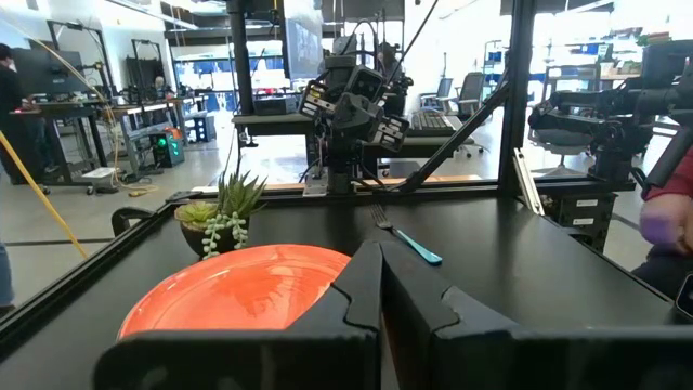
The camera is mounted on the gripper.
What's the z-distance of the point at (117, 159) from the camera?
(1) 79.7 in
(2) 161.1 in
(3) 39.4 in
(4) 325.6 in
2
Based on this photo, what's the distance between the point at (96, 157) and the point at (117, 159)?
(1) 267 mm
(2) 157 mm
1
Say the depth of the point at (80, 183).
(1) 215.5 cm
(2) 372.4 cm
2
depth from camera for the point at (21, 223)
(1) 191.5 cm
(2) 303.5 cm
2
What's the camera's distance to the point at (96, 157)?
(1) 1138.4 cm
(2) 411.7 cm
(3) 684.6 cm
2
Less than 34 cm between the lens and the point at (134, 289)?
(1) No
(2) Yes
1
